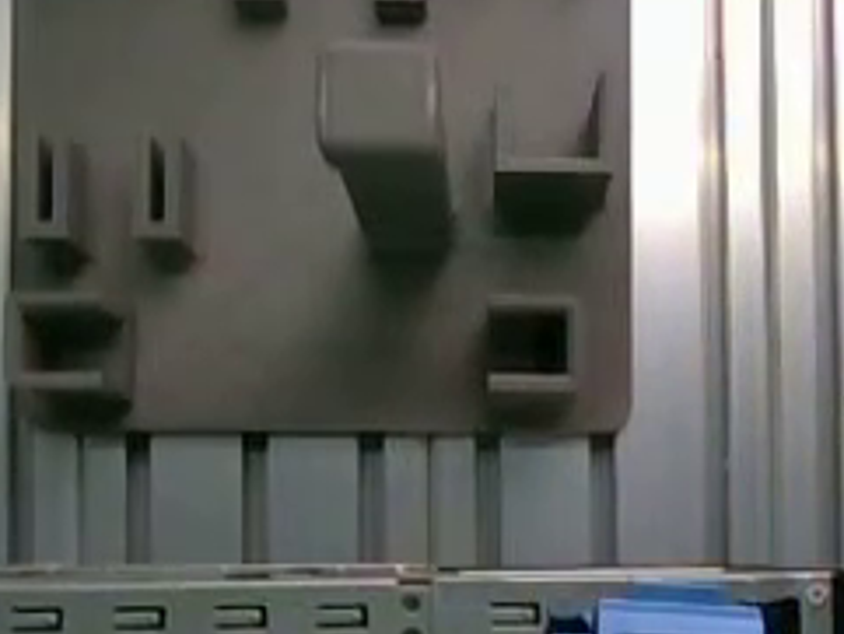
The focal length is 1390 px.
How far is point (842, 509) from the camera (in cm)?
48.5
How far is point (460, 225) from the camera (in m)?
0.47
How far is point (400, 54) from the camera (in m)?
0.34
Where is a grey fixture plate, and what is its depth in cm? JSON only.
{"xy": [271, 236], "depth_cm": 46.8}
